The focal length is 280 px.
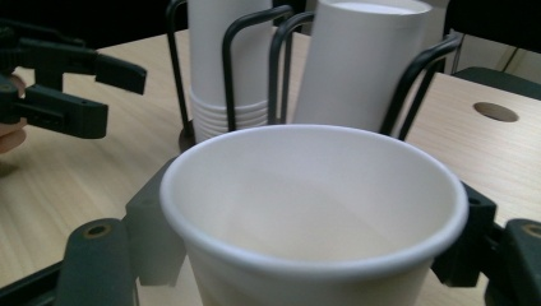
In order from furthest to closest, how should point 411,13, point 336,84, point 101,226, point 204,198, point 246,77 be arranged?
point 246,77, point 336,84, point 411,13, point 204,198, point 101,226

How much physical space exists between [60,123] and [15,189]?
11.1 centimetres

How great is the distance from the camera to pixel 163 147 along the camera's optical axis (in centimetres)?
26.9

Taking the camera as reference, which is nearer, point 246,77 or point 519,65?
point 246,77

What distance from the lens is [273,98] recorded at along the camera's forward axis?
0.167 m

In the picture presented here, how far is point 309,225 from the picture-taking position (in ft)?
0.322

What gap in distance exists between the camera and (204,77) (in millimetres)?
201

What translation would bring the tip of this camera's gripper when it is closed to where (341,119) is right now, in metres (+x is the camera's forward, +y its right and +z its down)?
(0.038, 0.030, -0.025)

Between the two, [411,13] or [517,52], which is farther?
[517,52]

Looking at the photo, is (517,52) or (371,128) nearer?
(371,128)

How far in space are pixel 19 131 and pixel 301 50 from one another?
0.413m

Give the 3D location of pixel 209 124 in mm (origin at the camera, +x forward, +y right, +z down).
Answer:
(219, -47, -22)

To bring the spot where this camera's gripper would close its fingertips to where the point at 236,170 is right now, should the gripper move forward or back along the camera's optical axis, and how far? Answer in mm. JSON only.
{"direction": "back", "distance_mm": 21}

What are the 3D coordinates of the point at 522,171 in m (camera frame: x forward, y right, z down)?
(0.261, 0.240, 0.018)

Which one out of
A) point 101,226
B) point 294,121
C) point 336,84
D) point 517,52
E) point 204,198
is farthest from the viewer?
point 517,52

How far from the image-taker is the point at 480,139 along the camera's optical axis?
300 millimetres

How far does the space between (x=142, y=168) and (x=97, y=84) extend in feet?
0.649

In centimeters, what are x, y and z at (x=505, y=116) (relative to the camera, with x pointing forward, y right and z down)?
(34.3, 29.4, -4.5)

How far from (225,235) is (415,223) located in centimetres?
5.5

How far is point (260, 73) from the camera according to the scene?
0.667 ft

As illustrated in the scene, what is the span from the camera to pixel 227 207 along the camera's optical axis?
0.089 meters

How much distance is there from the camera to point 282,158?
95 millimetres

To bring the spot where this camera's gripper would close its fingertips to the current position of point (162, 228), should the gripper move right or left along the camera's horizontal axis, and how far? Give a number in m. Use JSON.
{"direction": "left", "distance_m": 0.036}

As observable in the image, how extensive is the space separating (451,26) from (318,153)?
1025mm

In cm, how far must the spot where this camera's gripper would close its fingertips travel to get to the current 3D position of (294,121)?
7.0

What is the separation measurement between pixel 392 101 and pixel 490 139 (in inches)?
9.99

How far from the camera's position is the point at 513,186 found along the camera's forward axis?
244 millimetres
